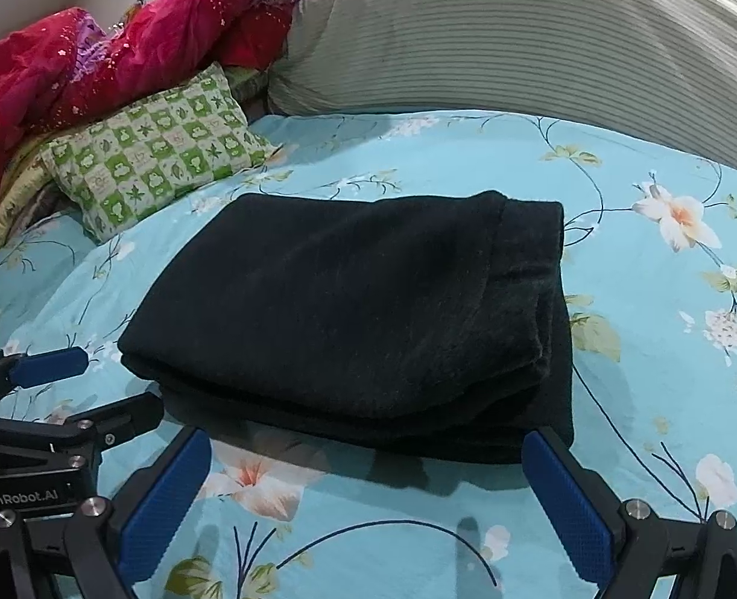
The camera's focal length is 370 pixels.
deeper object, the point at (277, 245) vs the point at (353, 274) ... the point at (277, 245)
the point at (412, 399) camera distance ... 0.13 meters
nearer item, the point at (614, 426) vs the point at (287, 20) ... the point at (614, 426)
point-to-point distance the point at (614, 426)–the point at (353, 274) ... 0.16 meters
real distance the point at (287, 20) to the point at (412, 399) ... 0.71 meters
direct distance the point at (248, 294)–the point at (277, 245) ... 0.04 meters
